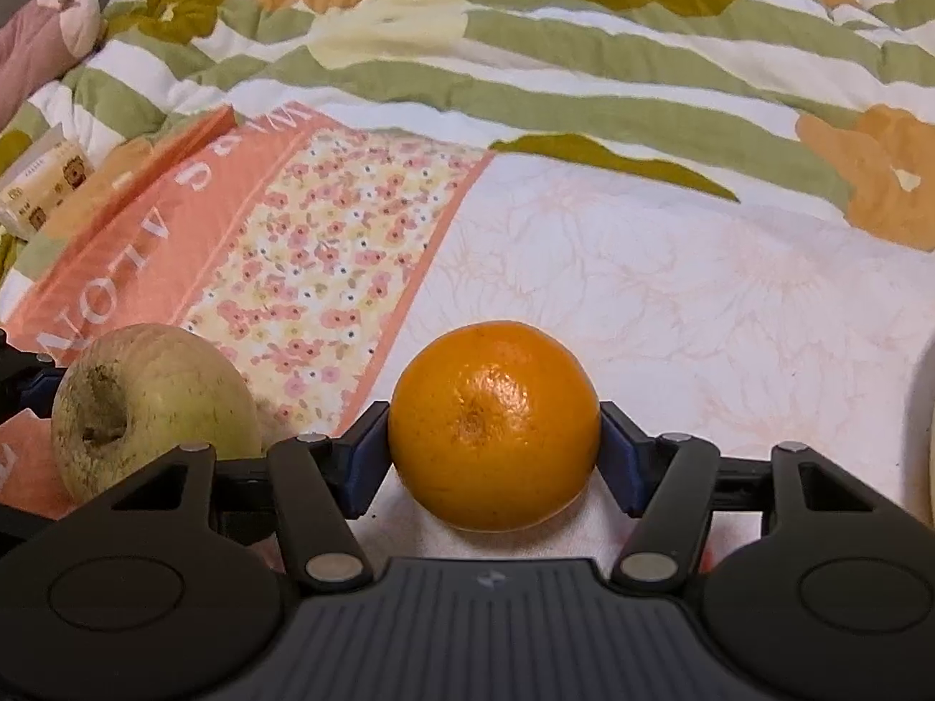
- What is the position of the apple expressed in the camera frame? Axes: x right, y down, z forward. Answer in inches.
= (-3.7, 1.1, 4.9)
